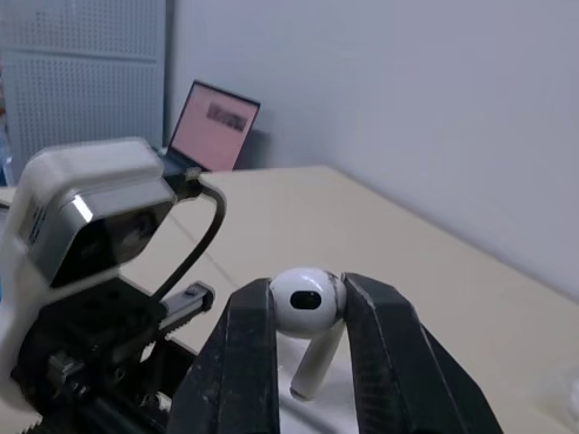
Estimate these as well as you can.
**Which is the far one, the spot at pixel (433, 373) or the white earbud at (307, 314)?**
the white earbud at (307, 314)

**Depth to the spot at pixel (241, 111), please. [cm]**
approximately 107.5 centimetres

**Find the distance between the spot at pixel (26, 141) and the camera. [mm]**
approximately 1246 millimetres

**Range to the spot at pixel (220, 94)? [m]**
approximately 1.135 metres

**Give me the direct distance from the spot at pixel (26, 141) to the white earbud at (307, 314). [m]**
approximately 1.382 metres

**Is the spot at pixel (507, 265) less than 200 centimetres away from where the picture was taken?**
yes

